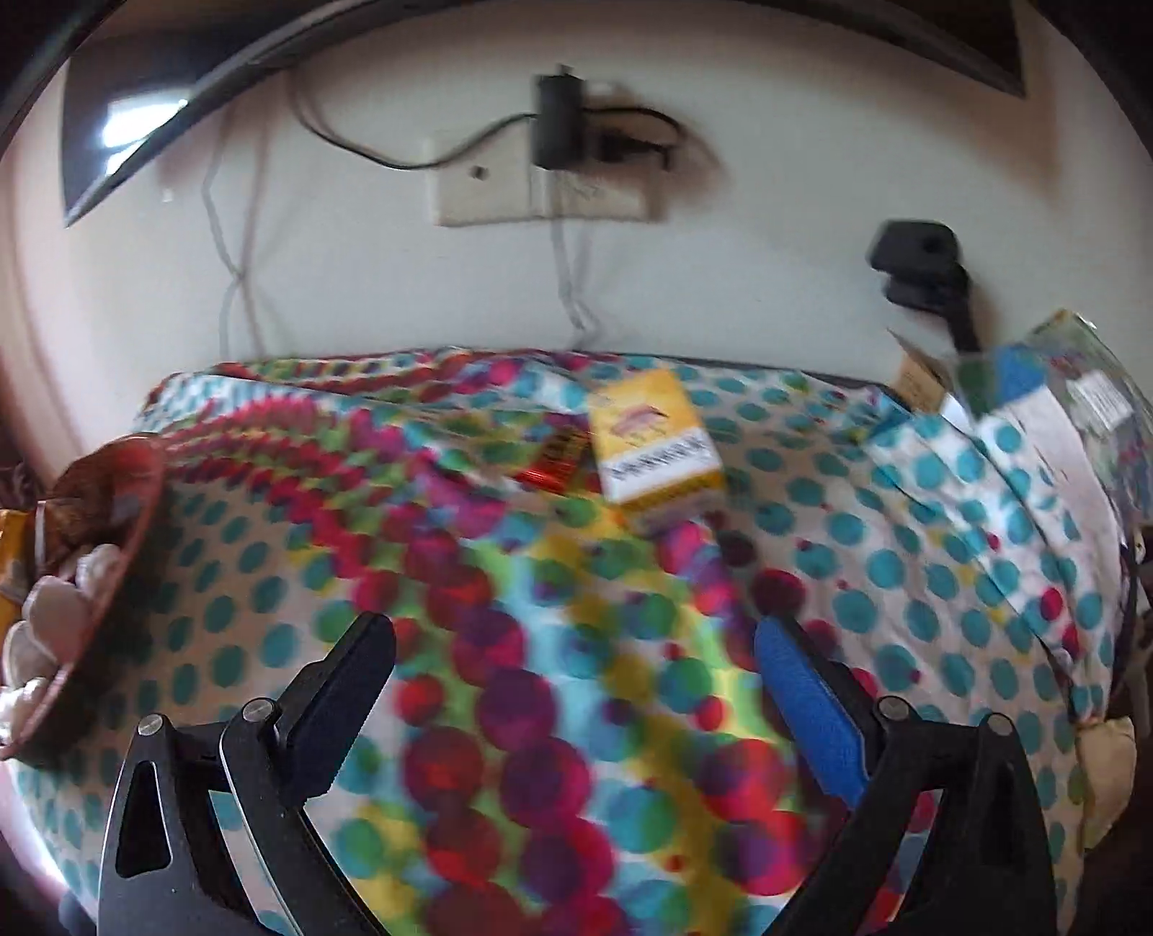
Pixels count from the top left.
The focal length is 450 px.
the small carton at [658, 463]_width: 5.3 cm
the small carton at [658, 463] distance from lens: 19.6 cm
3D dist the small carton at [658, 463] to the polka-dot cloth at [574, 755]: 12.6 cm
